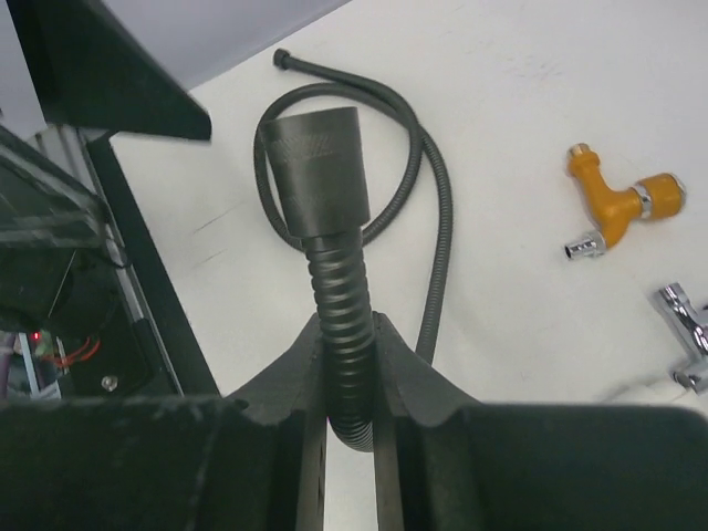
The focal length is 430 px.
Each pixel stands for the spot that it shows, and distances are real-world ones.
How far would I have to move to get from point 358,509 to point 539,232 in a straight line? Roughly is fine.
286 mm

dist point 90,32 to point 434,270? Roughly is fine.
291 mm

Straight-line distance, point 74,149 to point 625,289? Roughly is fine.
644 mm

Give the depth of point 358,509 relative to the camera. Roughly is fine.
332 mm

